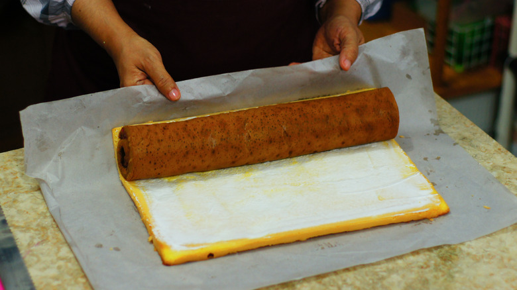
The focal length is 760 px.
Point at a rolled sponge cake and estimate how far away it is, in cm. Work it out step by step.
Position in the image: (256, 135)
Edges: (116, 155), (397, 111)
Span in the image = √((397 - 116)² + (155 - 111)²) = 284 px
Real span ≈ 36.0 cm
Depth = focal length × real span / span in the image = 760 × 36.0 / 284 = 96.3 cm
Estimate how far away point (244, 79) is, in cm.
101.4
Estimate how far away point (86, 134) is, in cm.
96.0
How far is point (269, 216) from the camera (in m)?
0.88
